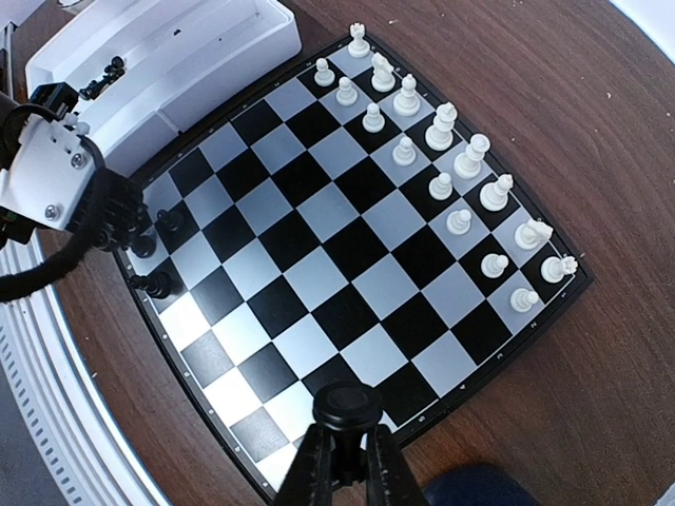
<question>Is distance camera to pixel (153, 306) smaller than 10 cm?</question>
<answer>No.</answer>
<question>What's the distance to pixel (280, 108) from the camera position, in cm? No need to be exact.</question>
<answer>The depth is 26 cm.</answer>
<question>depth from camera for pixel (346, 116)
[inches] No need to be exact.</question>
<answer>Approximately 10 in.</answer>
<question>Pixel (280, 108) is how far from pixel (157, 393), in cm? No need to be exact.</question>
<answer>Close to 24 cm.</answer>
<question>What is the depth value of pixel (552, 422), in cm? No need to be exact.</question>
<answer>21 cm.</answer>
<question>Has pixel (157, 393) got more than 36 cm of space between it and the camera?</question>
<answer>No.</answer>
